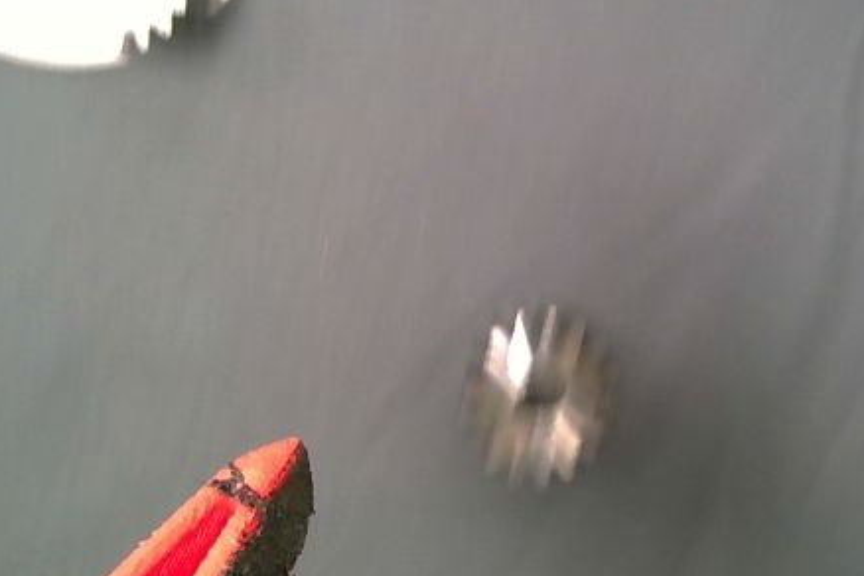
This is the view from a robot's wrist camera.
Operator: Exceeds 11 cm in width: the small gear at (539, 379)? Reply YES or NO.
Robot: NO
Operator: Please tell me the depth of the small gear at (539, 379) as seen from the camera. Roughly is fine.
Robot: 11 in
